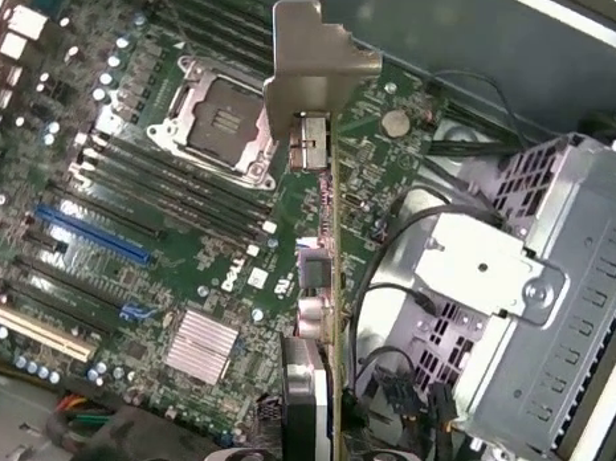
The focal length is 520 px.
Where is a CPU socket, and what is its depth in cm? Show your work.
Position in the image: (212, 127)
Edges: (206, 168), (248, 77)
Size in the image = sqrt((248 - 206)^2 + (168 - 77)^2) = 100 px
Physical size: about 7.4 cm
Depth = focal length * physical size / size in the image = 520 * 7.4 / 100 = 38.5 cm
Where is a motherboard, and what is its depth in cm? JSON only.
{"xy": [127, 264], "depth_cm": 38.8}
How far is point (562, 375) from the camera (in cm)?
31.1
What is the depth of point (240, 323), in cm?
38.9
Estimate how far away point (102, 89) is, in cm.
38.4
